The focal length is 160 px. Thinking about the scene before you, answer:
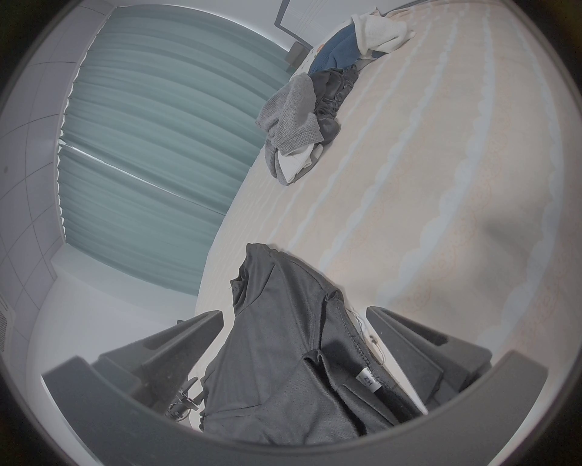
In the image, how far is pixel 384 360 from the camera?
0.085m

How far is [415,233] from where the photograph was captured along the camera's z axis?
0.104m

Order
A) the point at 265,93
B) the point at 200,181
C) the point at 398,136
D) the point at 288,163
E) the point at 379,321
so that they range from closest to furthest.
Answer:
the point at 379,321 < the point at 398,136 < the point at 288,163 < the point at 265,93 < the point at 200,181

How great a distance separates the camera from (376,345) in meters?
0.097

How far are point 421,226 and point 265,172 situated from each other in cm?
60.9

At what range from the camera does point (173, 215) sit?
142.1cm

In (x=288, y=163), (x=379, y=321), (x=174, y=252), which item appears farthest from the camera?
(x=174, y=252)

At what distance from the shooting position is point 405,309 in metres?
0.090

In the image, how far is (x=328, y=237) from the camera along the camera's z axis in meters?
0.187

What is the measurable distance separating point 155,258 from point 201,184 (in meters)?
1.247

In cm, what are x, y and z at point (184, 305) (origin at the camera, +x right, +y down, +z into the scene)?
(-165.5, 113.2, 202.0)

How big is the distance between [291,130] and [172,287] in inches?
105.85

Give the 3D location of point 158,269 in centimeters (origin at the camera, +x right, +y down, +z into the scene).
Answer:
(-181.3, 50.1, 173.6)

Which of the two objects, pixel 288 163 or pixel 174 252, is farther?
pixel 174 252

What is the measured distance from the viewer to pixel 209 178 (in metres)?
1.338

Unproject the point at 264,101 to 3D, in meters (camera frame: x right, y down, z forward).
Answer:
(-0.231, -1.142, 1.106)

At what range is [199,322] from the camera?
68mm

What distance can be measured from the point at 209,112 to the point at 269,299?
60.05 inches

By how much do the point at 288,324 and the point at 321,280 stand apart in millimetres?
72

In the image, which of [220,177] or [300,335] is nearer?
[300,335]

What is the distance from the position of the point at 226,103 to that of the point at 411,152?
151.4cm

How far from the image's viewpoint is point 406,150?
0.128 meters

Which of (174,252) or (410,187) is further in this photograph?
(174,252)
